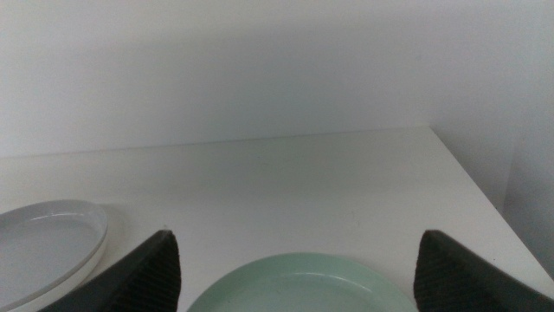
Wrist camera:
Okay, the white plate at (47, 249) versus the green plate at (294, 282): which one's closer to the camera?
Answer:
green plate
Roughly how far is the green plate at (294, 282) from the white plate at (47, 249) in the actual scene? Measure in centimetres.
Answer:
28
